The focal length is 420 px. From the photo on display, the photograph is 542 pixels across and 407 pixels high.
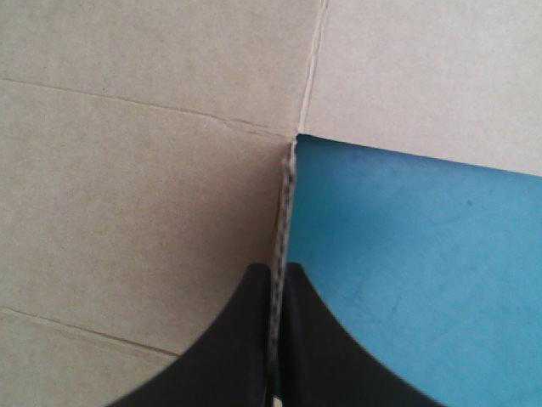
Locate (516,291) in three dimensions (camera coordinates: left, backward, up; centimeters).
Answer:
(-10.5, -18.4, -3.8)

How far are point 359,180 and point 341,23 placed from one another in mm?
66

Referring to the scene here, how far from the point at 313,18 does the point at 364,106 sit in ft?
0.139

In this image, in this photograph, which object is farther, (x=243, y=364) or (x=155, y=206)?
(x=155, y=206)

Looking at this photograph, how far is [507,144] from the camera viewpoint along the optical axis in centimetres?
17.5

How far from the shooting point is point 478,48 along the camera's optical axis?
0.558 ft

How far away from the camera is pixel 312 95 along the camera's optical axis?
17.7 centimetres

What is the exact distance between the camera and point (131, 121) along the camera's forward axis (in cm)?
18.4

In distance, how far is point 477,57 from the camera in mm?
171

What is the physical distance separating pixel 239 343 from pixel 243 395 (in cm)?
1.8

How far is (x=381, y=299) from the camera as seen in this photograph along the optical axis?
19.0 cm

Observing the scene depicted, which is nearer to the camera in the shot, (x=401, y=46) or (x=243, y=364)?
(x=243, y=364)

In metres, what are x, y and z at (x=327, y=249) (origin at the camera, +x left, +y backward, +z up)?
(-0.025, -0.187, -0.020)

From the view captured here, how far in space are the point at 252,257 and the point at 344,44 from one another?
100mm

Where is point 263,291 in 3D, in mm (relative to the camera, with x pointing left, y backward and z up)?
(2, -100, -21)

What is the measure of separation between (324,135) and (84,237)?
11.8cm

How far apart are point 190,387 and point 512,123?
16.7 centimetres

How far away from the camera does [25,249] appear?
196mm

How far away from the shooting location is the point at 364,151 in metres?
0.180

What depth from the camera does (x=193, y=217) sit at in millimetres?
189
